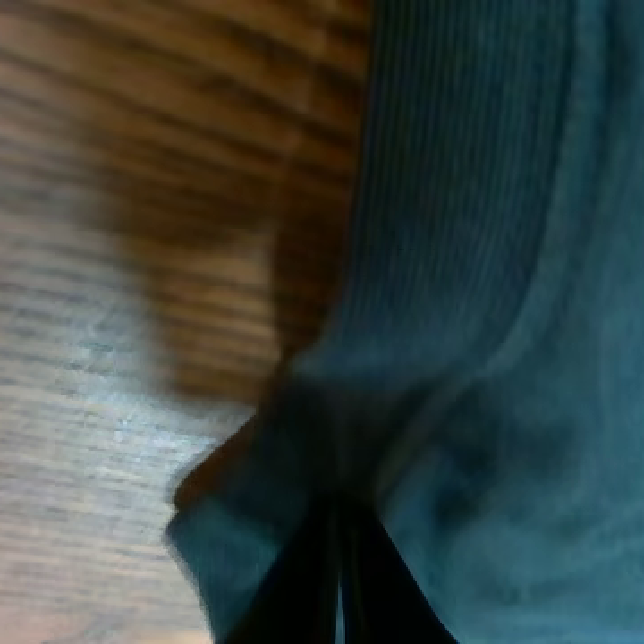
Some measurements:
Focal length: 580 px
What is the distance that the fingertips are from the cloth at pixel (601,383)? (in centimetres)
About 4.8 centimetres from the cloth at pixel (601,383).
